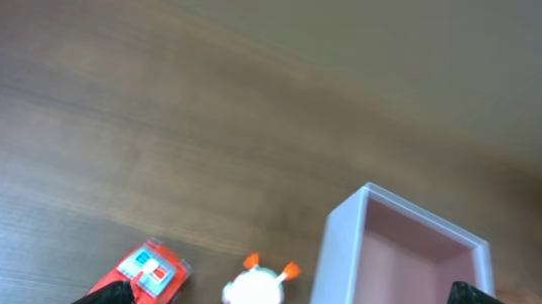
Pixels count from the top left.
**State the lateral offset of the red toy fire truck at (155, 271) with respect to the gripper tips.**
4.4 in to the left.

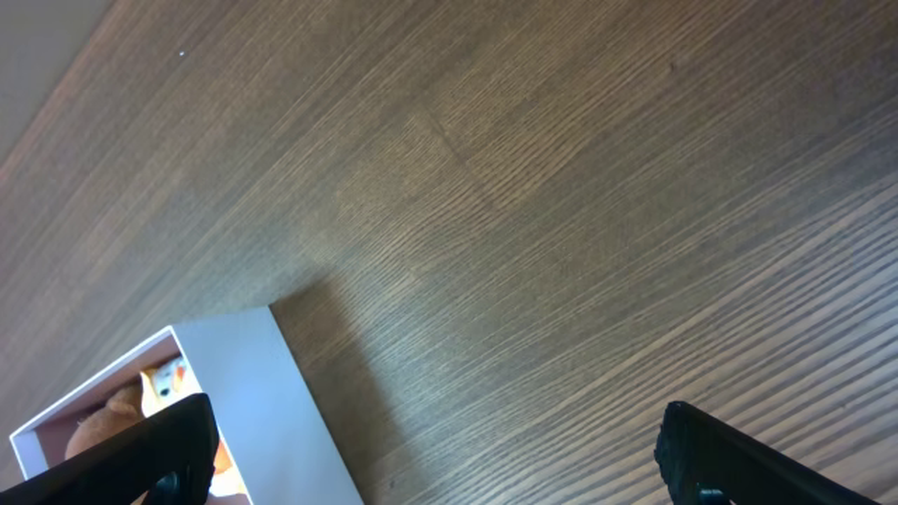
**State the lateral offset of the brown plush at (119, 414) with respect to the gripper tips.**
9.8 in to the left.

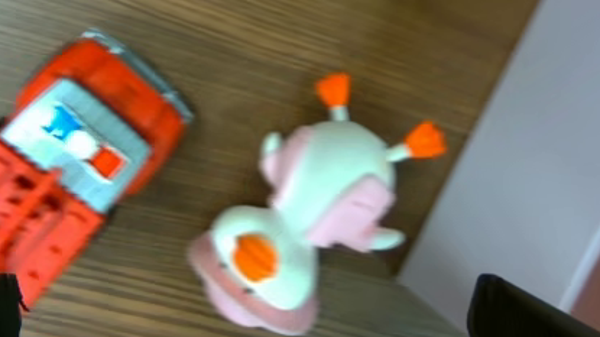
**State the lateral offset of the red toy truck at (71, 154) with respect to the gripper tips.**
2.2 in to the left.

